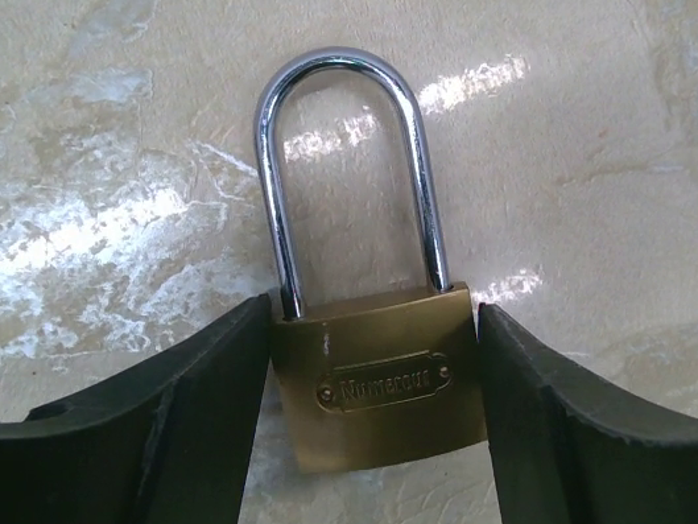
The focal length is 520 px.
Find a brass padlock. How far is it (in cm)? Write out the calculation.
Location: (376, 371)
Opposite edges: (327, 50), (392, 463)
Size in the image = sqrt((392 - 327)^2 + (463 - 50)^2) = 418 px
Physical size: about 11.7 cm
Depth = focal length * physical size / size in the image = 520 * 11.7 / 418 = 14.6 cm
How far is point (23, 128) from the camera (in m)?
0.139
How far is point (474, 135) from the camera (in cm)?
15.8
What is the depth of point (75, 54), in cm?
14.0
